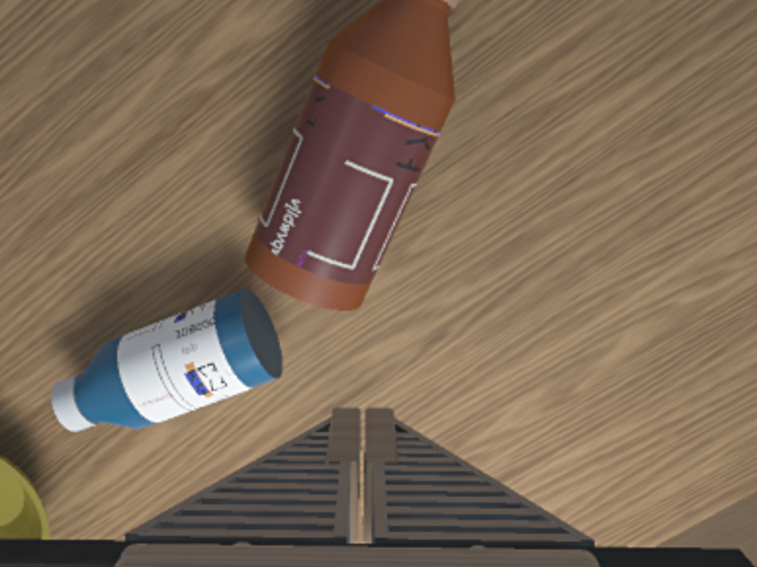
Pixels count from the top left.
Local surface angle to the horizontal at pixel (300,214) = 25°
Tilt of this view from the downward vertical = 17°
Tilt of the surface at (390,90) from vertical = 86°
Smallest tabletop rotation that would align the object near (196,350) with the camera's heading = 65°
